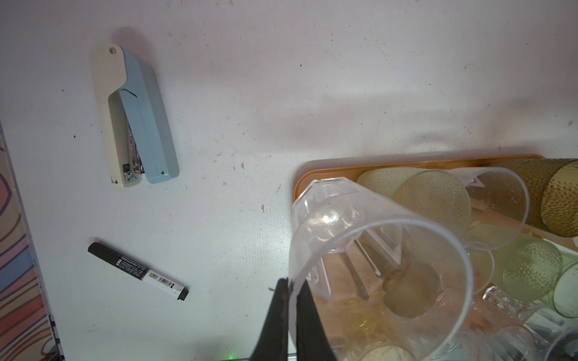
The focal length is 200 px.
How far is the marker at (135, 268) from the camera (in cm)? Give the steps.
Real size: about 14.5 cm
Opposite edges: (90, 245), (186, 295)
Size in the image = sqrt((186 - 90)^2 + (295 - 245)^2) = 108 px
Distance from the camera = focal length * real size / size in the image = 200 * 14.5 / 108 = 26.9 cm
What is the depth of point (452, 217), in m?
0.186
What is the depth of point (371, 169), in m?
0.286
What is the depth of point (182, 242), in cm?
29.4
